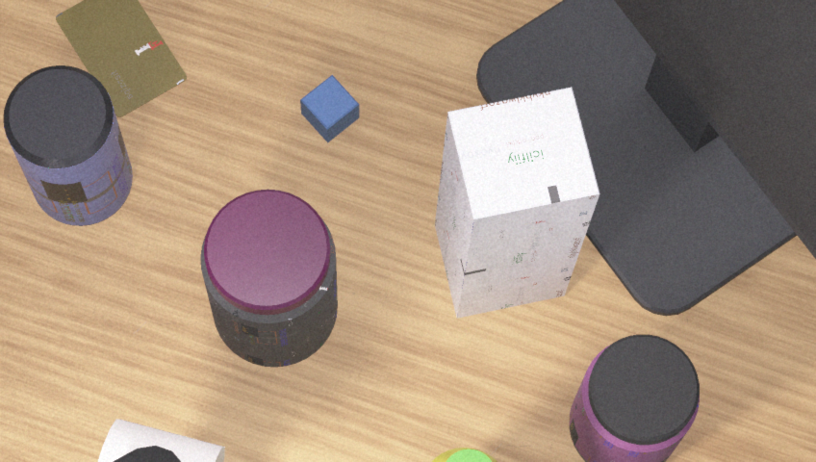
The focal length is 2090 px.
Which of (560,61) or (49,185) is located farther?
(560,61)

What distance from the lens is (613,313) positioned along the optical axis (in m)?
1.35

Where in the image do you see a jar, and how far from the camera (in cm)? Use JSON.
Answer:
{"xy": [634, 401], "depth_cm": 122.4}

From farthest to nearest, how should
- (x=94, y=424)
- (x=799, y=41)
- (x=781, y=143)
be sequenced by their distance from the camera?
(x=94, y=424)
(x=781, y=143)
(x=799, y=41)

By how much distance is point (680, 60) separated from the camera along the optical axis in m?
1.27

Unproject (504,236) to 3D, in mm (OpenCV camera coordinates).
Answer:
(55, 3, 1195)

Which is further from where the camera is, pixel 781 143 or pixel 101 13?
pixel 101 13

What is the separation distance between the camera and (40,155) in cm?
124.8

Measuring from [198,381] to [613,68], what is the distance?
1.129ft

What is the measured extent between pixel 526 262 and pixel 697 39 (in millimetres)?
166

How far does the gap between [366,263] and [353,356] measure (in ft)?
0.21

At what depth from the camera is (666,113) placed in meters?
1.38

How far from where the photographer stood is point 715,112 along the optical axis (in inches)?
50.10

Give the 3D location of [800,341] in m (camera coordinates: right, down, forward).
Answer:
(0.253, 0.071, 1.351)

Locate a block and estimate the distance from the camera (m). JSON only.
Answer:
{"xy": [329, 109], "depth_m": 1.362}

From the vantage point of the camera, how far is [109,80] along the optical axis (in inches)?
54.84

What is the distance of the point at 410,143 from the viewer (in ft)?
4.54

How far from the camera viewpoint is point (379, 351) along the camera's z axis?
52.83 inches

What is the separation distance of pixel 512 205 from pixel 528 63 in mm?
261
